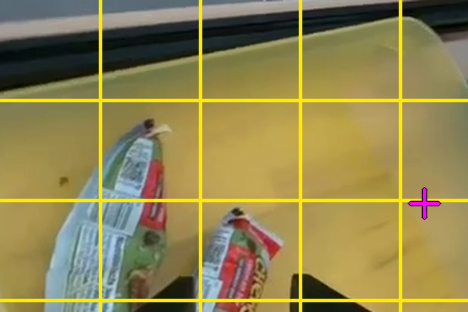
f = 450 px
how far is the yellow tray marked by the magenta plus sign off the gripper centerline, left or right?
From here, 13.1 centimeters right.

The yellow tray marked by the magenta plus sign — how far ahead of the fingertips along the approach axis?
I'd say 17.9 centimeters.

